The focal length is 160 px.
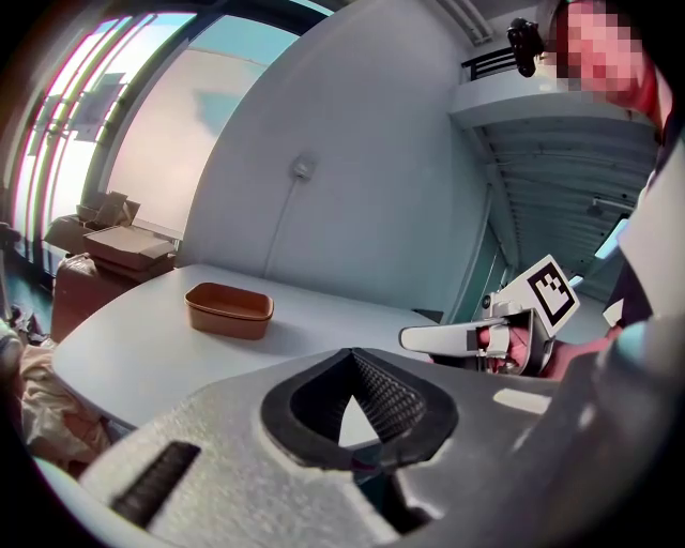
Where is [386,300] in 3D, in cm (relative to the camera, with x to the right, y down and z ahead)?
(28.2, 18.0, 106.9)

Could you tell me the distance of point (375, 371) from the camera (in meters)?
0.079

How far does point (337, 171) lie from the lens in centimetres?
68.7

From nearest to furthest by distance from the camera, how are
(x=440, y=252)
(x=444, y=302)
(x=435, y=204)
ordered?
(x=435, y=204)
(x=440, y=252)
(x=444, y=302)

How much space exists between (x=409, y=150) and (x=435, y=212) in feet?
1.616

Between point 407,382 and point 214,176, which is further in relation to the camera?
point 214,176

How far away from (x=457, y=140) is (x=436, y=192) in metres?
0.697

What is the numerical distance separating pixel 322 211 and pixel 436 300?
1.352 m

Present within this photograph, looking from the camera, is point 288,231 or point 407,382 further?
point 288,231

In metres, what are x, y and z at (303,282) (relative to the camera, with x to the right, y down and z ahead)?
(-0.202, 0.040, 0.763)

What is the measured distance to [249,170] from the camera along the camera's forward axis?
526 millimetres

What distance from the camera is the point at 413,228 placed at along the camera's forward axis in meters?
1.016

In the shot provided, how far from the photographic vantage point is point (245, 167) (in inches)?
20.23

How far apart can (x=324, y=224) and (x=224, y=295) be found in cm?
53.1

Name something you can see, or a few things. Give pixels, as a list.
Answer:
- container (229,309)

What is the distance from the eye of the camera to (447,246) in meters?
1.311

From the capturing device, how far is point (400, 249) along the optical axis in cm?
100.7

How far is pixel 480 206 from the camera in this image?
1540 mm
